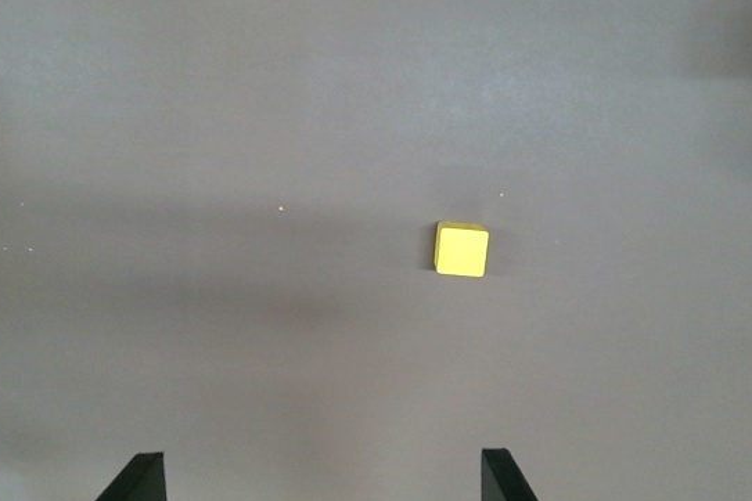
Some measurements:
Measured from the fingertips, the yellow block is 42 cm away.
